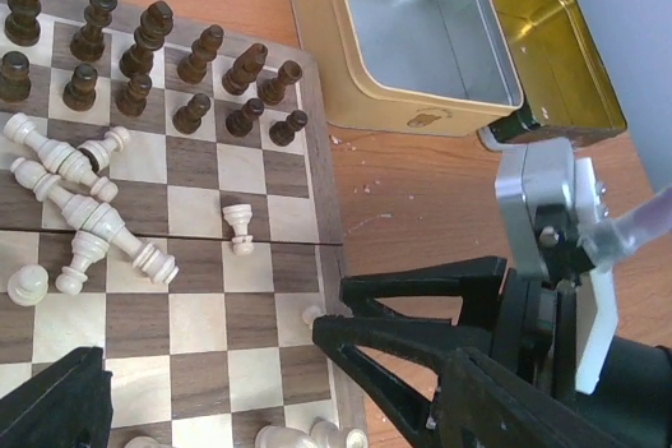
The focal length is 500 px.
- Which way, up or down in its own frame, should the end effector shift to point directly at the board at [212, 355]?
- It's down.
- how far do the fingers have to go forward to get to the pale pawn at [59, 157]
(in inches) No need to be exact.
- 6 inches or so.
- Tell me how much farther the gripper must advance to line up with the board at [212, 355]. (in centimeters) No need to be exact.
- About 12 centimeters, forward only.
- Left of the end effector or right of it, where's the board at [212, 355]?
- My answer: left.
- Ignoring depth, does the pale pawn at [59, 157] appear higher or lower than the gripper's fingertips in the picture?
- In the picture, the pale pawn at [59, 157] appears higher than the gripper's fingertips.
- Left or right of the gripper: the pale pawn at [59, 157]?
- Confirmed: left.
